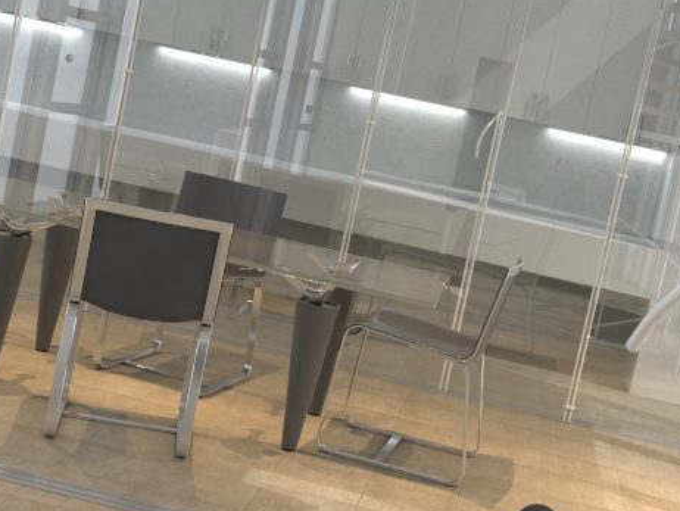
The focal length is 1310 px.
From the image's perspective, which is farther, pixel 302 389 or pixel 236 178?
pixel 236 178

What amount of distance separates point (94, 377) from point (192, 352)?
62 cm

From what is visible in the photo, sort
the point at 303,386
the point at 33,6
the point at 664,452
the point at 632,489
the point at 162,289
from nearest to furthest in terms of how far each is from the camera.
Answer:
the point at 162,289
the point at 303,386
the point at 632,489
the point at 664,452
the point at 33,6

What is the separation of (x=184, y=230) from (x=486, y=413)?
2484 mm

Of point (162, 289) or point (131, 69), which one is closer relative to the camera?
point (162, 289)

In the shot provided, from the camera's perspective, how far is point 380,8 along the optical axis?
22.1 feet

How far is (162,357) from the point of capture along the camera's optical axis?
649 cm

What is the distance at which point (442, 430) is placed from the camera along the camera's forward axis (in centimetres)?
616

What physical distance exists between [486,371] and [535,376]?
257 millimetres

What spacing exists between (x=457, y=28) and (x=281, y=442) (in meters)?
2.51

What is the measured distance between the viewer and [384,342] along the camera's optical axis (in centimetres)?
695

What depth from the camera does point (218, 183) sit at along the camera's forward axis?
21.1 feet

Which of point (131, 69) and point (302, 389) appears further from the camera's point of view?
point (131, 69)

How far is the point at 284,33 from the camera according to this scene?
6.87m

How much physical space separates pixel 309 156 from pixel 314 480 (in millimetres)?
2327

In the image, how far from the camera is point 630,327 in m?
6.74

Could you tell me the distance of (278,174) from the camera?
695 cm

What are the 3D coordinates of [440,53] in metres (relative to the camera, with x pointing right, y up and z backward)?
(0.52, 1.05, -6.74)

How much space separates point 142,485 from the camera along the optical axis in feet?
15.1

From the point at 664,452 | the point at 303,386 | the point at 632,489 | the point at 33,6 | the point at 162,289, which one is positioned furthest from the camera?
the point at 33,6

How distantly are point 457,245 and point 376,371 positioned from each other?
0.80m

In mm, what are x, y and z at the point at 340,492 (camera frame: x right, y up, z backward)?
(4, -893, -4955)

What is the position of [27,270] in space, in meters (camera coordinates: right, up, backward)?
(-1.71, -0.08, -7.20)
